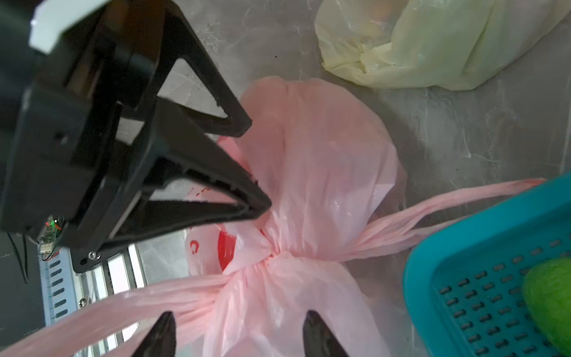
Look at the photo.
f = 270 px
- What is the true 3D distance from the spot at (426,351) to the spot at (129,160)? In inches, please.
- 10.9in
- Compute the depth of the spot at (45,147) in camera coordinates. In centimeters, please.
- 6.7cm
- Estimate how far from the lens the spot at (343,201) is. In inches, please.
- 7.5in
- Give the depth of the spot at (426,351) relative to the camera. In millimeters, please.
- 255mm
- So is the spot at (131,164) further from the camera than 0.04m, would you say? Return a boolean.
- true
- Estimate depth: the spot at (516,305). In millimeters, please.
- 257mm
